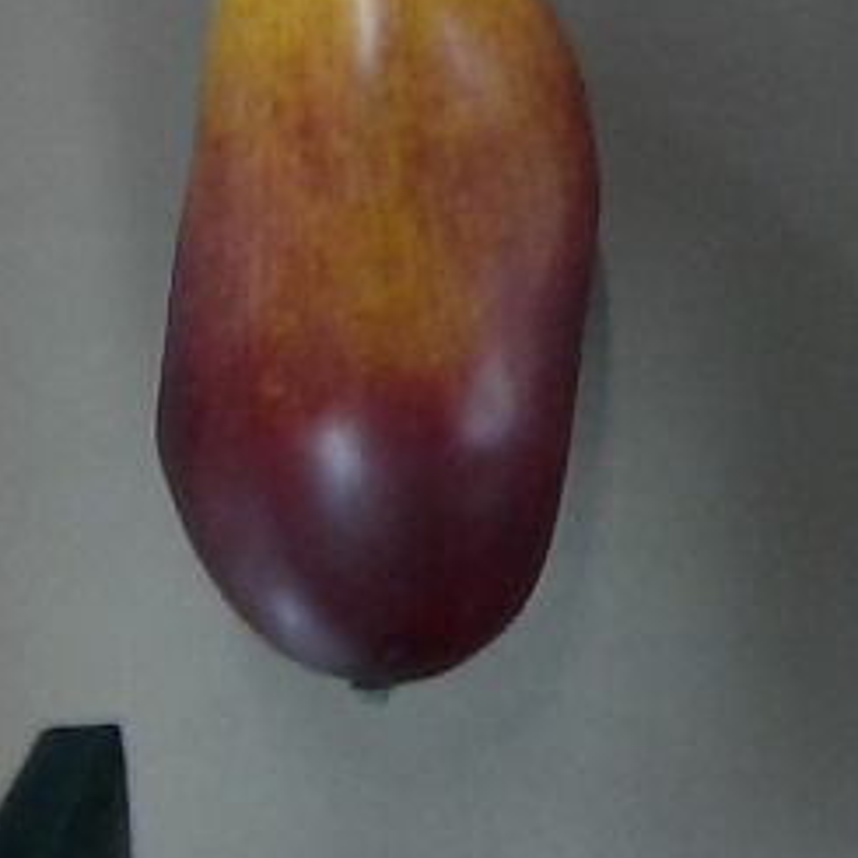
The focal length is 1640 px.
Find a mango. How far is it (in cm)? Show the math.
Pixel: (379, 327)
Endpoints: (176, 250), (585, 307)
Apparent size = sqrt((585 - 176)^2 + (307 - 250)^2) = 413 px
Actual size: about 6.5 cm
Depth = focal length * actual size / apparent size = 1640 * 6.5 / 413 = 25.8 cm
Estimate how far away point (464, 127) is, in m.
0.25
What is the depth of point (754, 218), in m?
0.28
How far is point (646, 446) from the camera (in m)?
0.29
